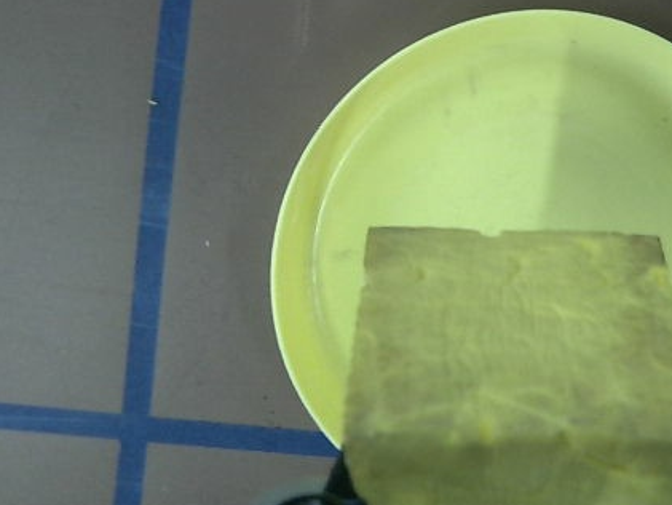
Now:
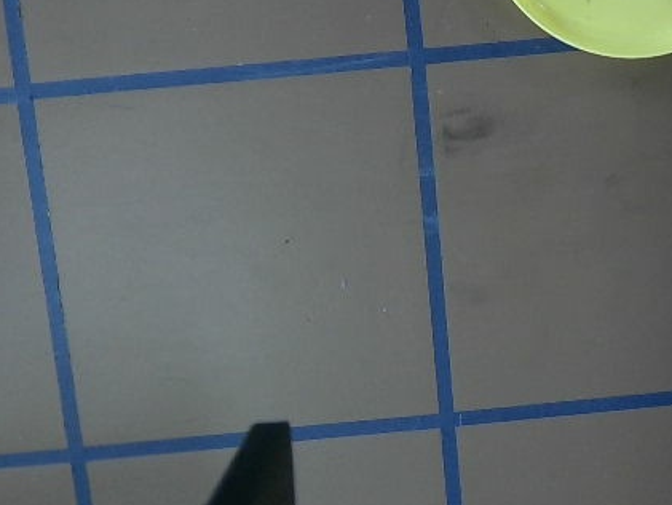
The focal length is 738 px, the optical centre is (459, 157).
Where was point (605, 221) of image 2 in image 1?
out of view
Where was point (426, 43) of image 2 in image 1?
[156, 410]
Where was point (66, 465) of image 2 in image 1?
out of view
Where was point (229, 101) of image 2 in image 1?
out of view
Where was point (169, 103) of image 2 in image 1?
out of view
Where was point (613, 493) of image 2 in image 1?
out of view
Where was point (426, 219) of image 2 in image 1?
out of view
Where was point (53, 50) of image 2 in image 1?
out of view
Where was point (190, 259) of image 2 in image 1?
out of view
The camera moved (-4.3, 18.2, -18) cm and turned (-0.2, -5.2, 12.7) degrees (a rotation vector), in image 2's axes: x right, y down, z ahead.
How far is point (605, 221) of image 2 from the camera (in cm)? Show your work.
In image 1: out of view, so can't triangulate
Estimated depth ≈ 47.6 cm
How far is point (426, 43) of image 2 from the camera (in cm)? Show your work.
In image 1: (156, 410)
Lens distortion: small
Corrected for the turn = (156, 410) rotated by (0.2, 5.2, -12.7) degrees = (291, 451)
Disparity in y = 451 - 43 = 408 px
Pixels from centre = 451 - 157 = 294 px
Depth = (focal length × move down - pixels from centre × move ahead) / disparity = (738 × 18.2 - 294 × (-18)) / 408 = (13431.6 - (-5292)) / 408 = 18723.6 / 408 = 45.9 cm
